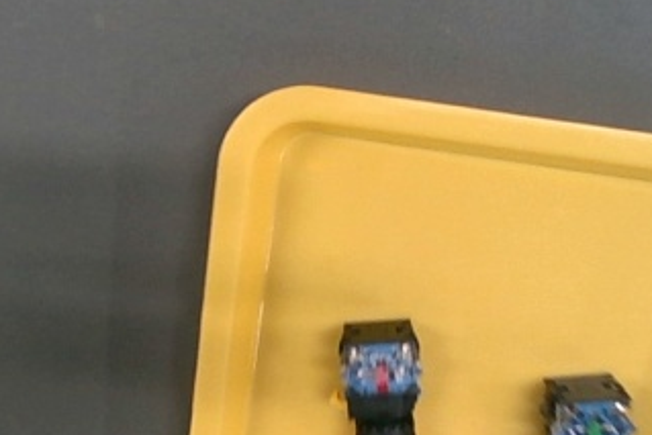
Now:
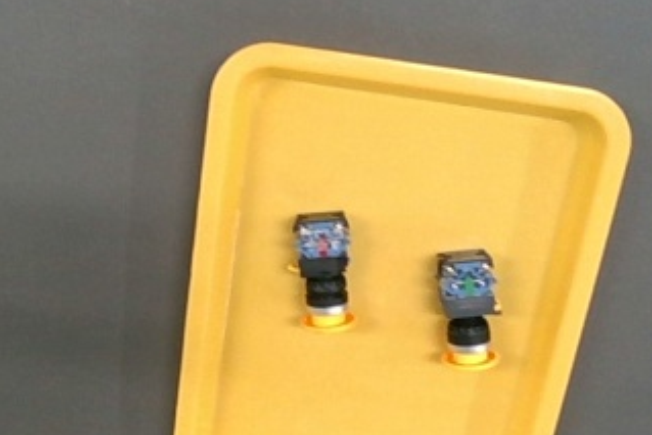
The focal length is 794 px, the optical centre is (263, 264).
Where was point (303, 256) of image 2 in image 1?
[353, 390]
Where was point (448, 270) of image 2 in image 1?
[564, 411]
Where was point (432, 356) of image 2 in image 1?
out of view
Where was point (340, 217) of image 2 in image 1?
[406, 332]
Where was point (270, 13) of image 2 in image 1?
[307, 38]
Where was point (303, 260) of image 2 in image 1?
[353, 396]
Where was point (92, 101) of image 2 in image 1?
[54, 163]
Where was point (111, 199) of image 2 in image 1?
[83, 297]
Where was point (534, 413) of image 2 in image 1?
out of view
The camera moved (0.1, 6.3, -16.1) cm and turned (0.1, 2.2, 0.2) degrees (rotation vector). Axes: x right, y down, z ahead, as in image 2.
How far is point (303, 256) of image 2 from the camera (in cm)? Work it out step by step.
Same point in image 1: (353, 390)
Lens distortion: small
Corrected for the turn = (353, 390) rotated by (-0.1, -2.2, -0.2) degrees = (323, 391)
Disparity in y = 391 - 256 = 135 px
Pixels from centre = 391 - 264 = 127 px
Depth = (focal length × move down - pixels from centre × move ahead) / disparity = (794 × 6.3 - 127 × (-16.1)) / 135 = (5002.2 - (-2044.7)) / 135 = 7046.9 / 135 = 52.2 cm
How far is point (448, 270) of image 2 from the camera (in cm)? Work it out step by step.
Same point in image 1: (564, 411)
Lens distortion: small
Corrected for the turn = (564, 411) rotated by (-0.1, -2.2, -0.2) degrees = (530, 409)
Disparity in y = 409 - 270 = 139 px
Pixels from centre = 409 - 264 = 145 px
Depth = (focal length × move down - pixels from centre × move ahead) / disparity = (794 × 6.3 - 145 × (-16.1)) / 139 = (5002.2 - (-2334.5)) / 139 = 7336.7 / 139 = 52.8 cm
